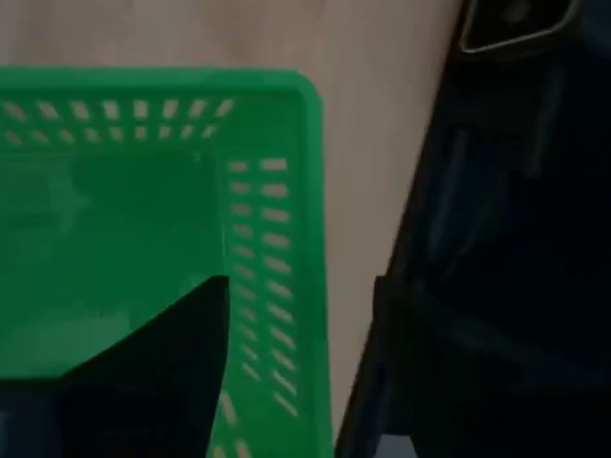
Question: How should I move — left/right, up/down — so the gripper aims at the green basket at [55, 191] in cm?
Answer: left: 8.4 cm, up: 1.4 cm

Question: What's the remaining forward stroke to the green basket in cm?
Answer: 4.8 cm

